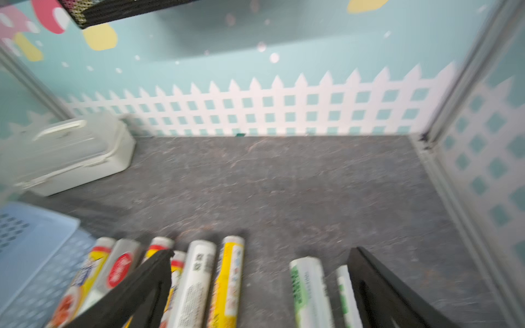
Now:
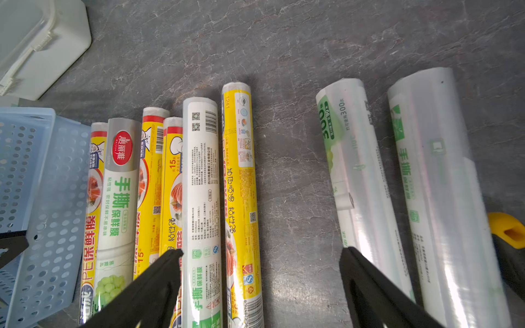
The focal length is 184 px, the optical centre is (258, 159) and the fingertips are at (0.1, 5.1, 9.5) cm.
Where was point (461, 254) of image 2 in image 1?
out of view
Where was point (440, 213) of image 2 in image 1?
out of view
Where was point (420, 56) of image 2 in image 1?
[354, 248]
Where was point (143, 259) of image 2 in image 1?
out of view
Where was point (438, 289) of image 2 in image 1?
out of view
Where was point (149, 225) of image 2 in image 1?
out of view
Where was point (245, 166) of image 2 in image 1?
[229, 315]
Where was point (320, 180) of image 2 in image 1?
out of view
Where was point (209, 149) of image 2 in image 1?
[202, 289]
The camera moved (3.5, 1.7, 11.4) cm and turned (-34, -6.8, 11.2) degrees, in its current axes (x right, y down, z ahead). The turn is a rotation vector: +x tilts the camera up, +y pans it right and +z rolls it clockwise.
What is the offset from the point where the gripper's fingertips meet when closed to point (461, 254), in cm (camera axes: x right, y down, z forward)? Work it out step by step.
Same point in image 1: out of view, so can't triangulate
Depth ≈ 14.1 cm
Right of the camera ≈ 15.6 cm
Down from the camera ≈ 6.8 cm
Offset = (right, down, depth) - fingertips = (15.6, 6.8, 14.1) - (0.1, 5.1, 9.5) = (15.5, 1.7, 4.6) cm
Between the fingers? no
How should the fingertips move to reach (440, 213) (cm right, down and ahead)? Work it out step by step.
Same point in image 1: out of view, so can't triangulate
Depth ≈ 15.0 cm
Right of the camera ≈ 14.9 cm
Down from the camera ≈ 4.1 cm
Offset = (right, down, depth) - fingertips = (14.9, 4.1, 15.0) - (0.1, 5.1, 9.5) = (14.8, -1.0, 5.5) cm
Between the fingers? no
